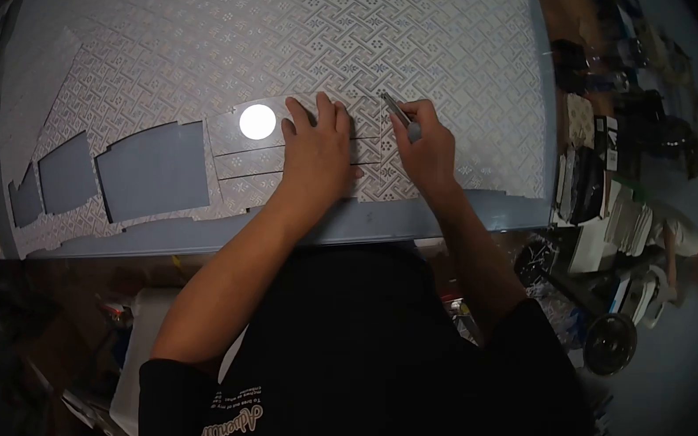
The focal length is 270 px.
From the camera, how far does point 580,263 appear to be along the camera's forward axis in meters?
1.062

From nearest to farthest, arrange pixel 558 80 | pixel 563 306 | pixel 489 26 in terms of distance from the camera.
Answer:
1. pixel 489 26
2. pixel 558 80
3. pixel 563 306

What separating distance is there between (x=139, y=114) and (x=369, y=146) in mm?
408

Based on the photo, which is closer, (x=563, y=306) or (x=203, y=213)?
(x=203, y=213)

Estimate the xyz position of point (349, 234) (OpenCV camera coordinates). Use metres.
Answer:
(0.001, 0.027, 0.456)

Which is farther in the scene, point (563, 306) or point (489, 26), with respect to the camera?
point (563, 306)

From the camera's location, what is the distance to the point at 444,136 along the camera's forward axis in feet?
1.073

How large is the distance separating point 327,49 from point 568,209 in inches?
22.66

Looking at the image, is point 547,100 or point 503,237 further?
point 503,237

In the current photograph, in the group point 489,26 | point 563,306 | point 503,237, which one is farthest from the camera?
point 563,306

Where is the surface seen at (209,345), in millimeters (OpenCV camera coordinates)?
(-141, 129, 227)

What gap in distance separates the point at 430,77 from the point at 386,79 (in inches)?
2.97

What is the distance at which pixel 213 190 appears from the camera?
15.80 inches

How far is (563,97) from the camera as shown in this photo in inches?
16.31

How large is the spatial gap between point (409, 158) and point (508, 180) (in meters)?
0.240

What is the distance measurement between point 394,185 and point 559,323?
250.7 cm

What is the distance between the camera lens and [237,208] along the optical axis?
16.32 inches

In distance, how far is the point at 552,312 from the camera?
5.727 feet

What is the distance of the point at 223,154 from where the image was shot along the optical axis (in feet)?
1.269

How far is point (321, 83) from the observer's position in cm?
37.5

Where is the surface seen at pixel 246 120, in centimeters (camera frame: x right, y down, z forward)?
(-60.9, -59.4, 147.9)

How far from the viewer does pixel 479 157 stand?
0.436m

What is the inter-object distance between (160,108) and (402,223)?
0.465 meters
